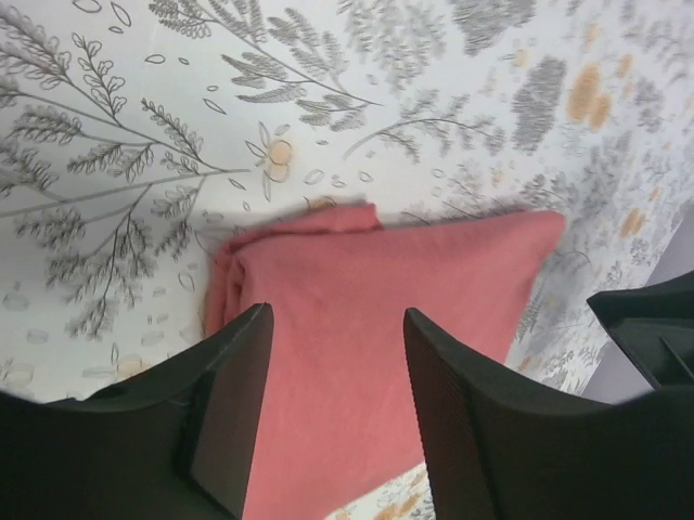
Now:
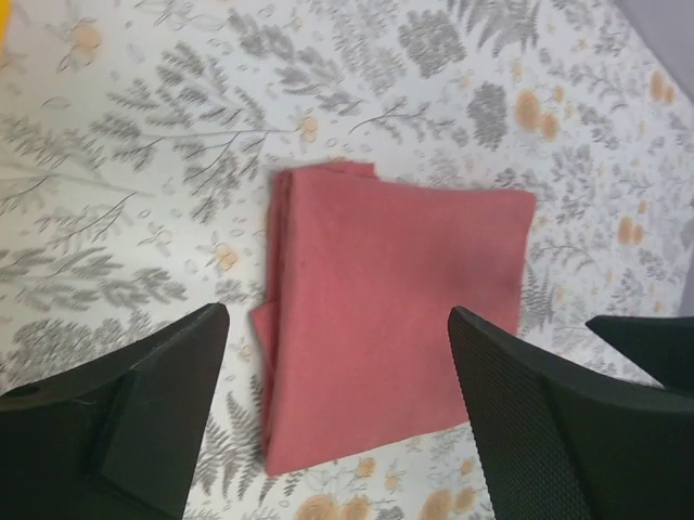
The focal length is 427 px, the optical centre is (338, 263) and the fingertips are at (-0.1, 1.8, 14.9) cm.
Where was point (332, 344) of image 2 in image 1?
[291, 453]
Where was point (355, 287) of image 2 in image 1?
[328, 382]
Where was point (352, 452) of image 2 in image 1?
out of view
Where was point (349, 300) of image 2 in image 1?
[319, 399]
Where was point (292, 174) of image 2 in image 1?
[243, 247]
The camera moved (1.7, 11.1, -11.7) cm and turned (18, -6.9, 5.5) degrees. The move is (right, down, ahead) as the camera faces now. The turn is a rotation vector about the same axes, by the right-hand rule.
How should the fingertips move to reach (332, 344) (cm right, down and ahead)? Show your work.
Same point in image 1: (291, 453)
Lens distortion: small
Corrected for the turn = (291, 453) rotated by (-18, 6.9, -5.5) degrees = (368, 648)
Shift in y = 648 - 344 = 304 px
Pixels from centre = 648 - 263 = 385 px
Depth = (focal length × move down - pixels from centre × move ahead) / shift = (427 × 11.1 - 385 × (-11.7)) / 304 = (4739.7 - (-4504.5)) / 304 = 9244.2 / 304 = 30.4 cm
Right of the camera = (x - centre x) × depth / focal length = (332 - 338) × 30.4 / 427 = -0.4 cm
Down from the camera = (y - centre y) × depth / focal length = (344 - 263) × 30.4 / 427 = 5.8 cm
Offset = (right, down, depth) - fingertips = (-0.4, 5.8, 30.4) - (-0.1, 1.8, 14.9) = (-0.3, 4.0, 15.5) cm
Would the fingertips close on that exact spot? no
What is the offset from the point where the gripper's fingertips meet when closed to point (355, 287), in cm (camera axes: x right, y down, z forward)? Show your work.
Same point in image 1: (328, 382)
Lens distortion: small
Corrected for the turn = (328, 382) rotated by (-18, 6.9, -5.5) degrees = (403, 546)
Shift in y = 546 - 287 = 259 px
Pixels from centre = 546 - 263 = 283 px
Depth = (focal length × move down - pixels from centre × move ahead) / shift = (427 × 11.1 - 283 × (-11.7)) / 259 = (4739.7 - (-3311.1)) / 259 = 8050.8 / 259 = 31.1 cm
Right of the camera = (x - centre x) × depth / focal length = (355 - 338) × 31.1 / 427 = 1.2 cm
Down from the camera = (y - centre y) × depth / focal length = (287 - 263) × 31.1 / 427 = 1.7 cm
Offset = (right, down, depth) - fingertips = (1.2, 1.7, 31.1) - (-0.1, 1.8, 14.9) = (1.3, -0.1, 16.2) cm
Would the fingertips close on that exact spot? no
